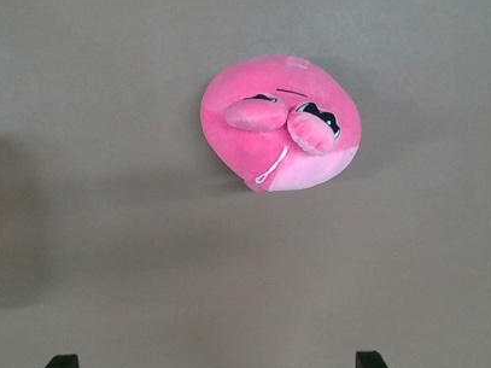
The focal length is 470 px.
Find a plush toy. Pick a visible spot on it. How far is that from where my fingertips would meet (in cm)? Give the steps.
Where the fingertips would meet: at (218, 361), depth ≈ 16.4 cm
Plush toy: at (279, 122), depth ≈ 44.3 cm
Ahead = object depth - fingertip depth = 44.3 - 16.4 = 27.9 cm
Right of the fingertips ≈ 3.9 cm
Down from the fingertips ≈ -12.5 cm
Total distance = sqrt(ahead^2 + right^2 + down^2) = sqrt(27.9^2 + 3.9^2 + (-12.5)^2) = 30.8 cm
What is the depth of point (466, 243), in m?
0.65
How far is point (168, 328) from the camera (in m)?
0.69
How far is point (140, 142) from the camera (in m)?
0.64
